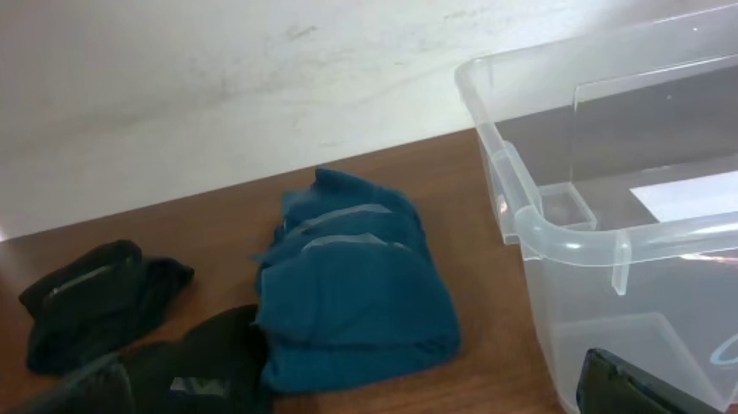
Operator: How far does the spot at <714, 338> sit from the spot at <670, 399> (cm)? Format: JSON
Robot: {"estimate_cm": 16.3}
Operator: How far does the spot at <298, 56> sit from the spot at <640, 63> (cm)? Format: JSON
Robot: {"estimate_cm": 36.9}
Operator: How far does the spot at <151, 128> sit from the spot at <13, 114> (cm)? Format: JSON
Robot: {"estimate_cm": 17.6}
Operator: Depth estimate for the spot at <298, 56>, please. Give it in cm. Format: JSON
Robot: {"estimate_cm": 56.9}
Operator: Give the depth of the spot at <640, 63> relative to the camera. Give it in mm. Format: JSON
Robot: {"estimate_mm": 389}
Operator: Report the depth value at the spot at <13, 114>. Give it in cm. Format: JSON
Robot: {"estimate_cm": 58.5}
